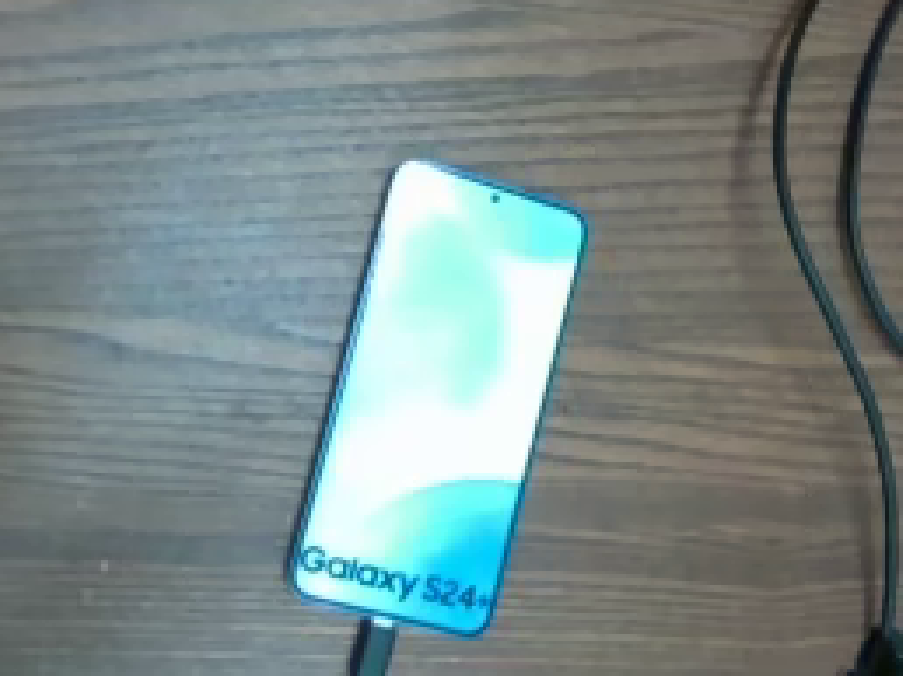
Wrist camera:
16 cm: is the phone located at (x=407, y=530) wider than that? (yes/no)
No.
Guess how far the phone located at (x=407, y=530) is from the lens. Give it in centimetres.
~39.8 cm.
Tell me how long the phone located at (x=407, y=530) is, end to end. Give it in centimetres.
~15.8 cm.
